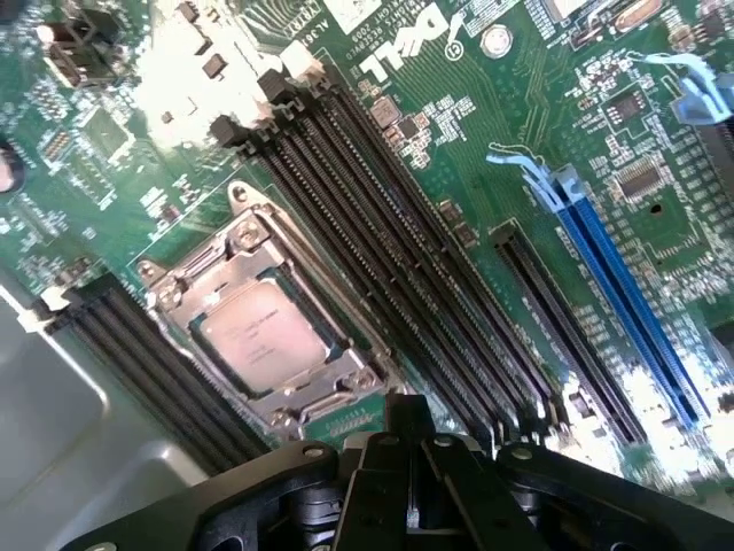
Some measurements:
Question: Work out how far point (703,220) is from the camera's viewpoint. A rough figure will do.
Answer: Roughly 128 millimeters.

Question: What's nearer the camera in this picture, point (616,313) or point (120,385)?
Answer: Point (616,313).

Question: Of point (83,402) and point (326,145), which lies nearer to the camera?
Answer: Point (326,145).

